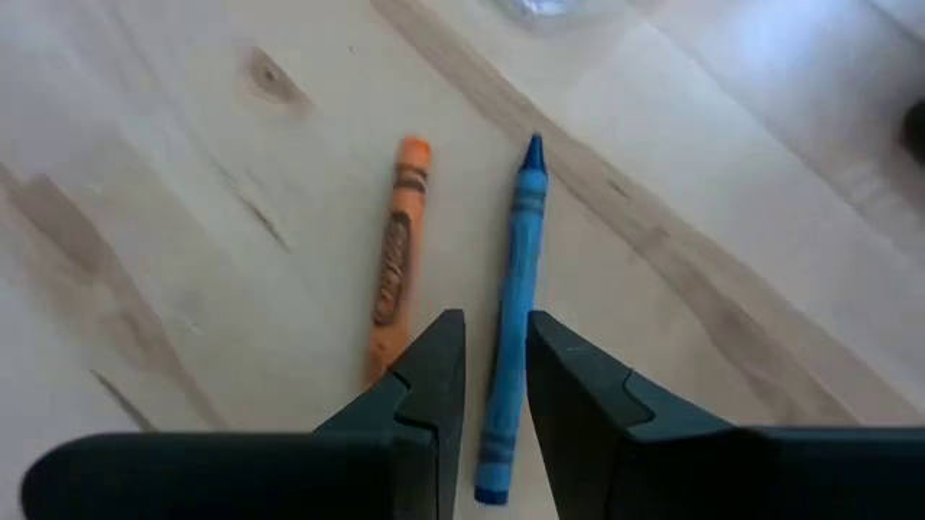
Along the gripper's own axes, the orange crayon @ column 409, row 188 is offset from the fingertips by 0.023 m left, 0.030 m up and 0.023 m forward.
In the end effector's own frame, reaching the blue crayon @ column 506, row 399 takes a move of 0.002 m right, 0.017 m down and 0.001 m back.
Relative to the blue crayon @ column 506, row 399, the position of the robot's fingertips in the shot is higher.
